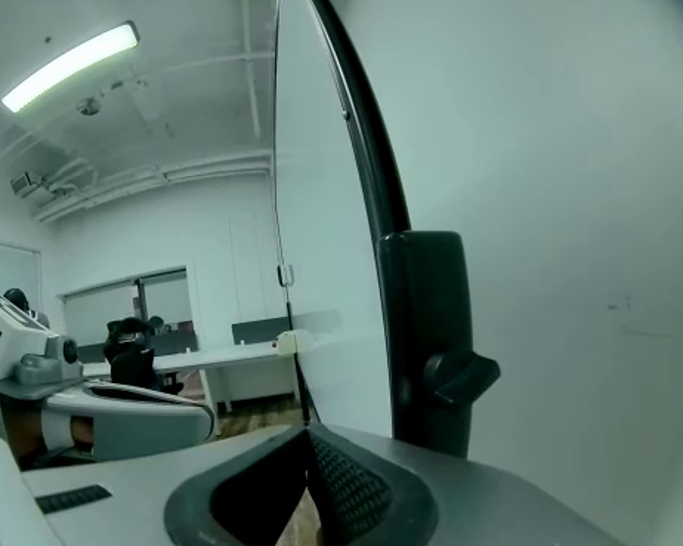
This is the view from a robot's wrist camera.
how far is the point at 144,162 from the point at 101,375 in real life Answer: 266.3 centimeters
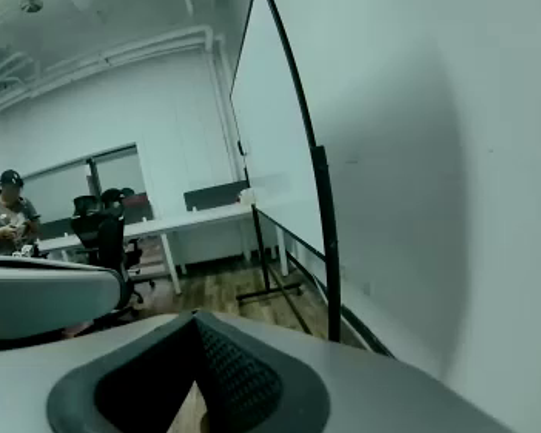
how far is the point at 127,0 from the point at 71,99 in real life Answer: 150.3 centimeters
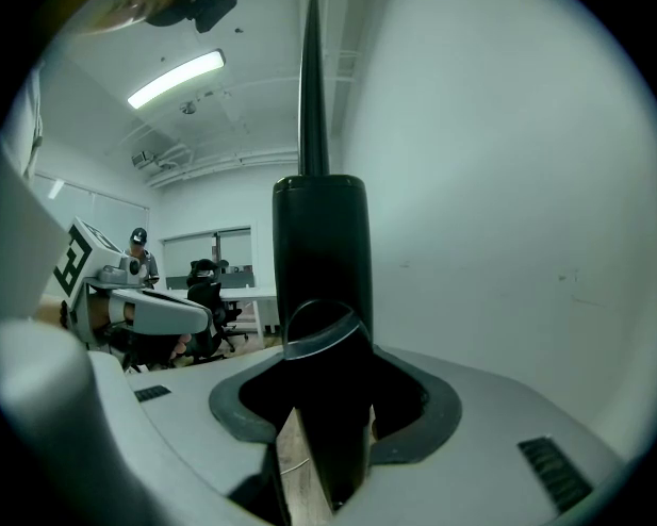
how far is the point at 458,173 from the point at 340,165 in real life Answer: 254.7 centimeters
